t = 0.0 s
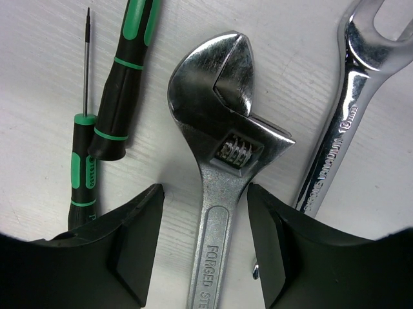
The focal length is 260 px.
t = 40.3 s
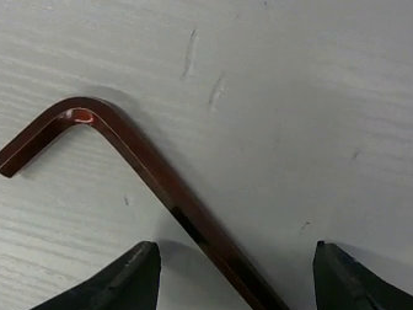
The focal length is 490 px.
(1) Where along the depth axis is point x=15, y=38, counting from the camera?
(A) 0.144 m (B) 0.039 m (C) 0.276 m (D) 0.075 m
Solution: (A) 0.144 m
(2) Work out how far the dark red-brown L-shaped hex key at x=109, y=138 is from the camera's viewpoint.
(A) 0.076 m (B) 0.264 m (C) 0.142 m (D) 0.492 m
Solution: (C) 0.142 m
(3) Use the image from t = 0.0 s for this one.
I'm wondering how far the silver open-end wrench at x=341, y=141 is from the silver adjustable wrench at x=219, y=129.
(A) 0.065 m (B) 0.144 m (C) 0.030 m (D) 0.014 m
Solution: (A) 0.065 m
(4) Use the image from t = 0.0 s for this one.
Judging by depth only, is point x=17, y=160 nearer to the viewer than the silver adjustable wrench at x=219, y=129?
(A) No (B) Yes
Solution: (A) No
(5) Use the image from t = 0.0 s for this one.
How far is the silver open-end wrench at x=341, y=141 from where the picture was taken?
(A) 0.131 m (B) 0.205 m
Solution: (A) 0.131 m
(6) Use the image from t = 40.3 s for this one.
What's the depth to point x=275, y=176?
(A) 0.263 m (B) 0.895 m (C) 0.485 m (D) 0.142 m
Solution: (D) 0.142 m
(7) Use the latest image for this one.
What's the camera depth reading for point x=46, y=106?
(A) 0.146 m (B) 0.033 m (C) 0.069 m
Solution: (A) 0.146 m
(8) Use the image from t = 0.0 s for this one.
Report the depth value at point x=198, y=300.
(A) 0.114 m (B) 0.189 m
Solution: (B) 0.189 m
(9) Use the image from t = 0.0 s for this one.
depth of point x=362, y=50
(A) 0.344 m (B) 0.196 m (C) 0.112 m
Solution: (C) 0.112 m
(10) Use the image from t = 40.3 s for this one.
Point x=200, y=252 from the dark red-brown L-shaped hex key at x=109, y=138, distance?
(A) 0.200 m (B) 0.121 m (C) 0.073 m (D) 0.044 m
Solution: (D) 0.044 m
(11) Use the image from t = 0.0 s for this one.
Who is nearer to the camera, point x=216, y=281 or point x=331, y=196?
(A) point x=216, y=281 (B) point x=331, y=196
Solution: (B) point x=331, y=196
